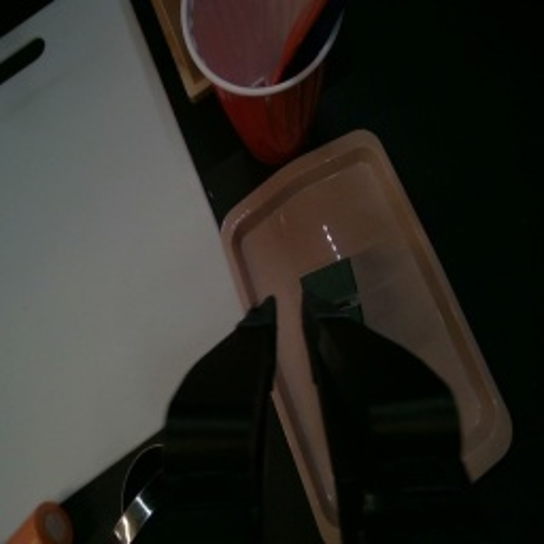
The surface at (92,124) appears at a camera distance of 32.2 cm.
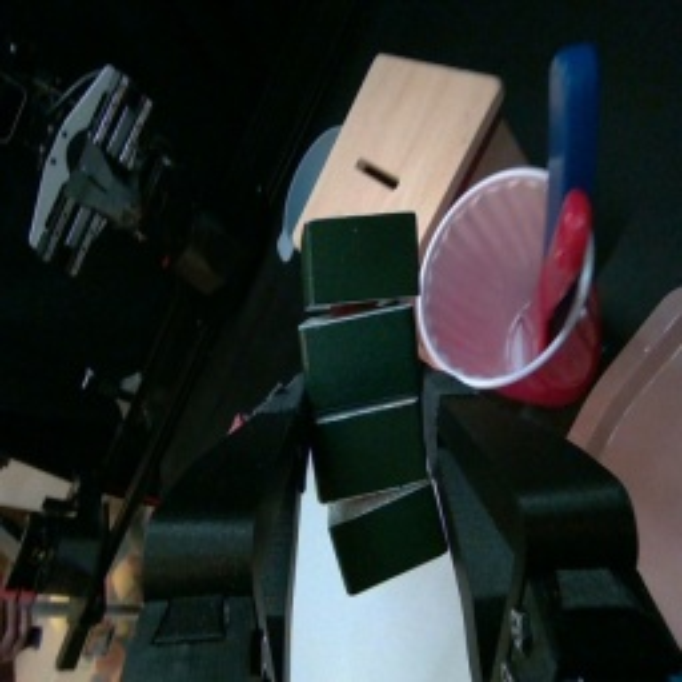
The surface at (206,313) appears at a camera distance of 65.6 cm.
